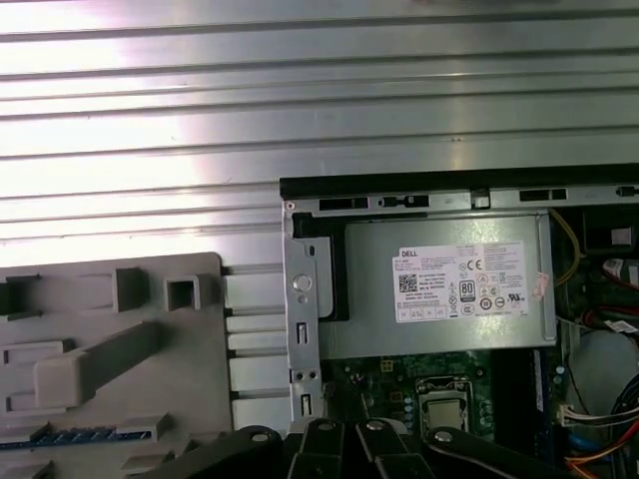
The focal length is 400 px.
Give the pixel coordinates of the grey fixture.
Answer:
[111, 330]

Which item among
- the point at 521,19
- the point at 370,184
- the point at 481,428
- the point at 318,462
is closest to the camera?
the point at 318,462

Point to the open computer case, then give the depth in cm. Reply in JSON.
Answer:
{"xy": [301, 289], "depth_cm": 21.1}

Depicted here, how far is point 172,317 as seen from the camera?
37.1cm

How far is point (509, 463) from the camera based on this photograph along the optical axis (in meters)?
0.10

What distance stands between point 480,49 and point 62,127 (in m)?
0.42

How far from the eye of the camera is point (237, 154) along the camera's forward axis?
0.38 m

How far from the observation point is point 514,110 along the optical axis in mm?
390

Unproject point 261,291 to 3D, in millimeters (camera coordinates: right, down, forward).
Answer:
(-55, 45, 380)

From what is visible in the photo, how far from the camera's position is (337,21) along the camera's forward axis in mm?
387

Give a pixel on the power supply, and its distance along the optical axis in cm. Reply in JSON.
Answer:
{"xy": [449, 284], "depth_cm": 22.6}

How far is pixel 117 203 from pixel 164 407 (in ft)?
0.66

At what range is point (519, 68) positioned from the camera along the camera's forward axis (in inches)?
15.39

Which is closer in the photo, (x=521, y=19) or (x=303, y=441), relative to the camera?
(x=303, y=441)

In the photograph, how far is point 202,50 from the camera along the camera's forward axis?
1.261 ft

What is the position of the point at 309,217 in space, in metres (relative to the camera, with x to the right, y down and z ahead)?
(-0.005, -0.015, 0.215)

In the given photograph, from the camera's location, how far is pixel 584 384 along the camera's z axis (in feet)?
1.23

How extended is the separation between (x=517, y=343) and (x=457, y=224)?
0.08 meters

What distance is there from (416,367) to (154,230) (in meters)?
0.28
